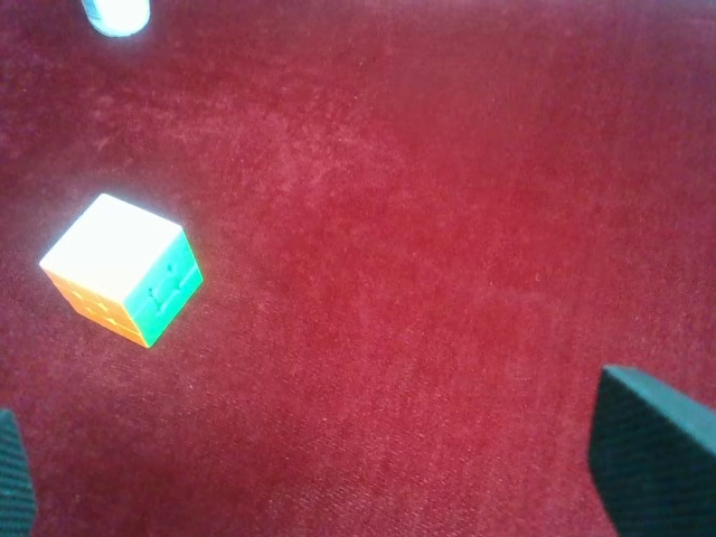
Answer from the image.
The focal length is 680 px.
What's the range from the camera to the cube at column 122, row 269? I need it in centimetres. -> 37.5
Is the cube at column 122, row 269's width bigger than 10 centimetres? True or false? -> False
